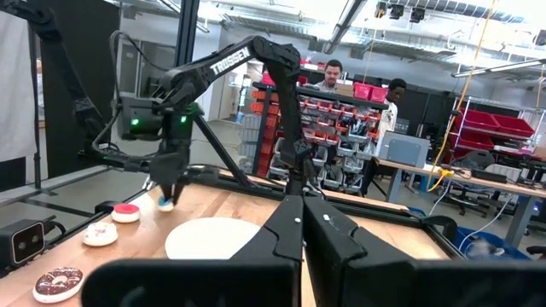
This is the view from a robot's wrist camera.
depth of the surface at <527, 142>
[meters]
around 3.418 meters
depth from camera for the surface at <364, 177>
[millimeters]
around 2279 millimeters
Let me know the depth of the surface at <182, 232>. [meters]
around 0.484 meters
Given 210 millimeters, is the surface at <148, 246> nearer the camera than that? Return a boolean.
false
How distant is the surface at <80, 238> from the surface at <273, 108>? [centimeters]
around 222.7 centimeters
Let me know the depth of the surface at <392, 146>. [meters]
around 2.156 meters
